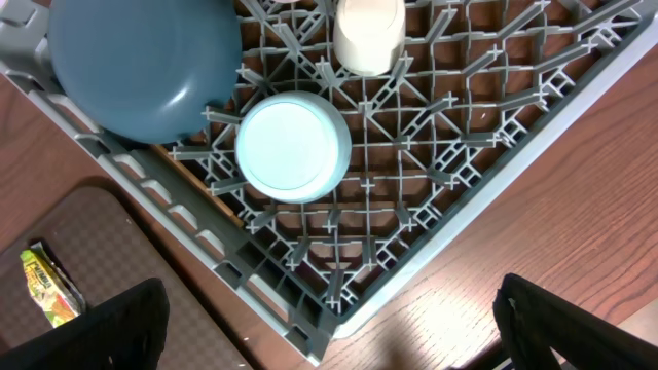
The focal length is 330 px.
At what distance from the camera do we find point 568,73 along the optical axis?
0.358 metres

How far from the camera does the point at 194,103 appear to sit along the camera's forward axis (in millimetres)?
325

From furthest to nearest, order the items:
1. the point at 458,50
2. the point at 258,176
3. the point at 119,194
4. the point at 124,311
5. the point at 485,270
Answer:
the point at 119,194 → the point at 485,270 → the point at 458,50 → the point at 258,176 → the point at 124,311

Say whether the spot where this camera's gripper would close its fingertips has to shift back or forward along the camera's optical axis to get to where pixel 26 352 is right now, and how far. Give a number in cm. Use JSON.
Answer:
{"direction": "back", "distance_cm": 3.7}

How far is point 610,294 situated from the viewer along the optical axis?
386 mm

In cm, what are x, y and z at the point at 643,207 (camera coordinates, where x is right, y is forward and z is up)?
(35.7, 37.3, -2.7)

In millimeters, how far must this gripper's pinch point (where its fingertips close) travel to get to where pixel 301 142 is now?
226

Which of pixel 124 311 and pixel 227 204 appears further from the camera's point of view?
pixel 227 204

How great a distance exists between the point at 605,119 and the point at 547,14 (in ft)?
0.435

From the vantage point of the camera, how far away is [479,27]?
363mm

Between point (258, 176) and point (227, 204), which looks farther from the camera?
point (227, 204)

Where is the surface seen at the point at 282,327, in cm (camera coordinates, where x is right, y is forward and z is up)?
(-4.3, 32.5, -14.1)

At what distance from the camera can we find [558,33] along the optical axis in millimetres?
347

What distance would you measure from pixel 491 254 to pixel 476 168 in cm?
10.7

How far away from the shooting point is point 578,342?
6.6 centimetres

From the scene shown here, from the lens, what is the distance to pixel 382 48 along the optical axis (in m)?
0.303

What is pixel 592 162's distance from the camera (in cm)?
37.4

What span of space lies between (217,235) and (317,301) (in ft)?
0.474

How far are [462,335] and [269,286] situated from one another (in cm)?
24.8

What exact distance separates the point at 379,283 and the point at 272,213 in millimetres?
151

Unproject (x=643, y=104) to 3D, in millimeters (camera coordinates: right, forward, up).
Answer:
(347, 362, 87)

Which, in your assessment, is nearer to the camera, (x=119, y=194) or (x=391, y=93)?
(x=391, y=93)

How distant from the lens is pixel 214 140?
0.405 meters

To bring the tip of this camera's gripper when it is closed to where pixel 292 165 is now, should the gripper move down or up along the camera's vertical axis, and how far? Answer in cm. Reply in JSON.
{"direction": "up", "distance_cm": 5.1}

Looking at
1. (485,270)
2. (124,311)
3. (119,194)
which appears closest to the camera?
(124,311)

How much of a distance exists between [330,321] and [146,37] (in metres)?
0.355

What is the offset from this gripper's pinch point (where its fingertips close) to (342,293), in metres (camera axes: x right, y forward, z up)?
(0.021, 0.310, -0.099)
